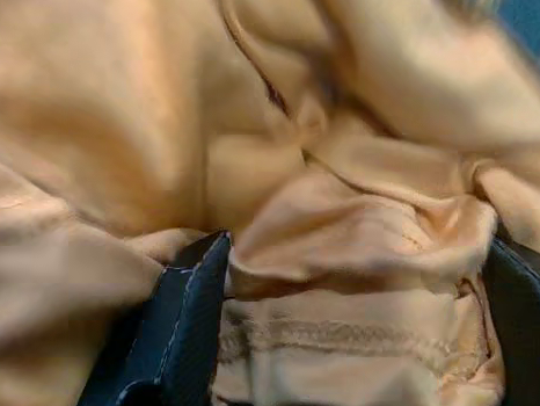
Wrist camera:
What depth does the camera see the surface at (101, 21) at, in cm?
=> 7.7 cm.
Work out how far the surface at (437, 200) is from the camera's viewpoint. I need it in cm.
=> Somewhere near 10.2 cm.
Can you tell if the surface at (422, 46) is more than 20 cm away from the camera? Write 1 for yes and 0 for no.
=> 0
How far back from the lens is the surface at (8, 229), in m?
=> The depth is 0.065 m.
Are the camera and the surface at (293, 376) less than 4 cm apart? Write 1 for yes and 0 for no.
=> 0
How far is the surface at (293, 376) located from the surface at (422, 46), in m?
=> Roughly 0.065 m in a straight line.
